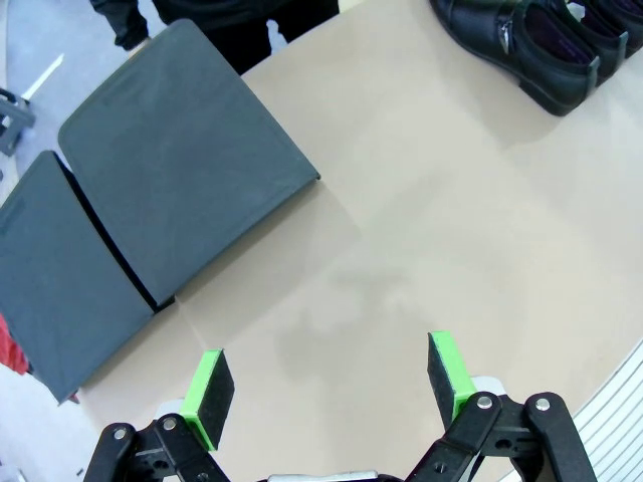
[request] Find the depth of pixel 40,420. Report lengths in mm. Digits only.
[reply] 1364
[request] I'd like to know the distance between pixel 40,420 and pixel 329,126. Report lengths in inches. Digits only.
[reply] 82.6
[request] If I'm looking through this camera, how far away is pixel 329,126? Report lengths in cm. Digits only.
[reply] 41.9
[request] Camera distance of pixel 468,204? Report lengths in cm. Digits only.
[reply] 38.2
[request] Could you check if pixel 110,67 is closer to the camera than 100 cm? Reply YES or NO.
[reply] NO.
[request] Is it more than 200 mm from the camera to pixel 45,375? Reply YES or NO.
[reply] YES.
